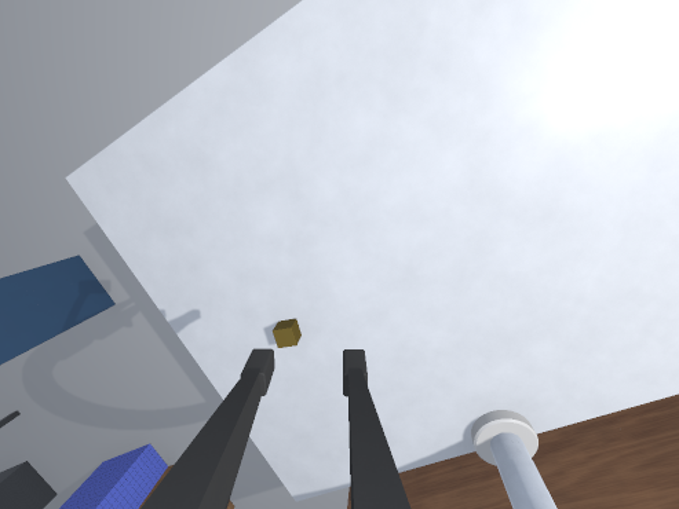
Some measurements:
The camera is separated from pixel 415,80 by 0.356 meters.
Of the two, pixel 294,238 and pixel 108,90, the farther is pixel 108,90.
Measured from the camera, the farther of the cube at 287,333 and pixel 110,248 is pixel 110,248.
Of the two, pixel 532,304 and pixel 120,472, the farther is pixel 120,472.
Looking through the camera, pixel 81,456 is about 1.988 meters away.
